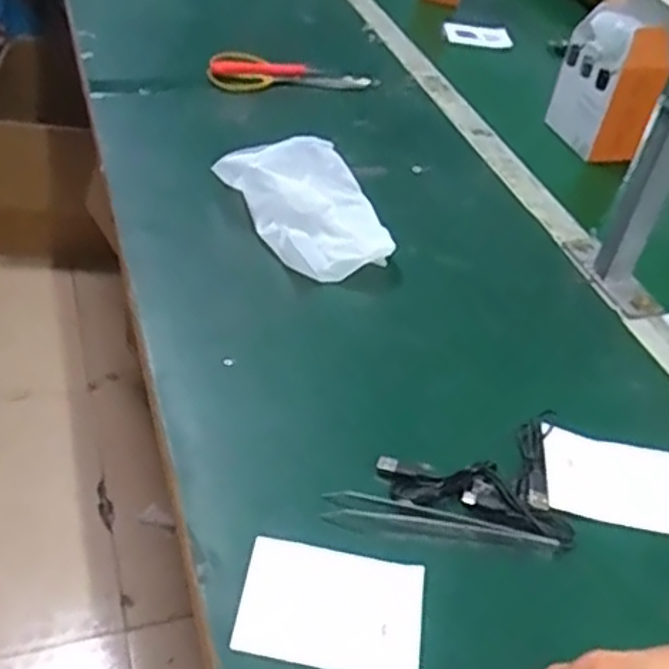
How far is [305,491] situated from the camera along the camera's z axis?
50.3 cm

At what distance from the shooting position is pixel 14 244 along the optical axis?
1715 mm

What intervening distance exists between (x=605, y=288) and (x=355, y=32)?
0.54 meters

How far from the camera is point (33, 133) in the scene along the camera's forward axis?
160.9cm

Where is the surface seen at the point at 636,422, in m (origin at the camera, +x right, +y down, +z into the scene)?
(0.223, 0.065, 0.597)

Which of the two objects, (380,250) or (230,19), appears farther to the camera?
(230,19)

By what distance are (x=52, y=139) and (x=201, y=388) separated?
1.22 metres

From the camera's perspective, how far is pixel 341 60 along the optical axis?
100.2cm

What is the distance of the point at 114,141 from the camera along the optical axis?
76.9 centimetres

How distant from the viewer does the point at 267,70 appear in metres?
0.90

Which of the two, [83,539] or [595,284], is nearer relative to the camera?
[595,284]

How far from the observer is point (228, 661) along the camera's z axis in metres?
0.42

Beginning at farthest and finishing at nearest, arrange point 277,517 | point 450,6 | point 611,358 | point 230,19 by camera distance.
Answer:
point 450,6 → point 230,19 → point 611,358 → point 277,517

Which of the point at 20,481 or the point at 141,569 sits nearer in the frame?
the point at 141,569

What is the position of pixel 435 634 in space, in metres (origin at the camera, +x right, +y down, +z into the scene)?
(0.056, 0.166, 0.443)

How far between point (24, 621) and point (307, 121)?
2.833 ft

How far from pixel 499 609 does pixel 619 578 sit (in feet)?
0.26

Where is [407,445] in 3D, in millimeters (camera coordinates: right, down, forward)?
(52, 79, 572)

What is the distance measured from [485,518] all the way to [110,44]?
27.44 inches

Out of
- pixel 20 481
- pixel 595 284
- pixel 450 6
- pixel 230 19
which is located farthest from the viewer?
pixel 20 481

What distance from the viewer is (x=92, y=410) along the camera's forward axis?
58.73 inches

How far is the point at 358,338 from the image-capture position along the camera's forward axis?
2.042 feet

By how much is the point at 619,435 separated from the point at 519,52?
2.257 ft
